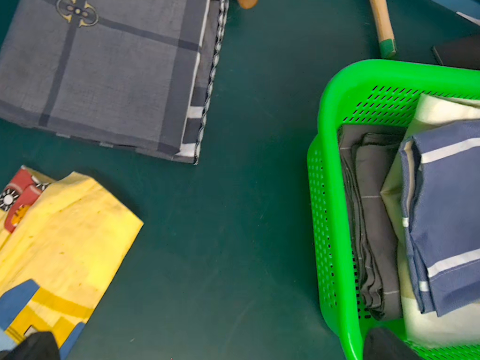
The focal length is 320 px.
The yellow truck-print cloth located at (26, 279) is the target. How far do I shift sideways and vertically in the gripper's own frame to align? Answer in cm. In the gripper's frame, pointing the fingers straight at the yellow truck-print cloth located at (26, 279) calls for a shift of 15.3 centimetres to the left and 12.2 centimetres down.
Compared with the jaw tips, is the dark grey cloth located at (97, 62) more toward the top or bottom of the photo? The dark grey cloth located at (97, 62) is closer to the top edge than the jaw tips.
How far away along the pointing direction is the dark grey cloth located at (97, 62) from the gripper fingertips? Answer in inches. The approach depth from the fingertips to the dark grey cloth located at (97, 62) is about 9.8 inches.
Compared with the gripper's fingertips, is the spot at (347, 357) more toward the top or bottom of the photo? The spot at (347, 357) is nearer the bottom of the photo than the gripper's fingertips.
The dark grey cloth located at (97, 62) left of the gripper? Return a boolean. true
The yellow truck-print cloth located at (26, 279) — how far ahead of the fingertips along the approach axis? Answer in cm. Only counting the approach direction, the yellow truck-print cloth located at (26, 279) is forward of the fingertip plane by 11.8 centimetres.
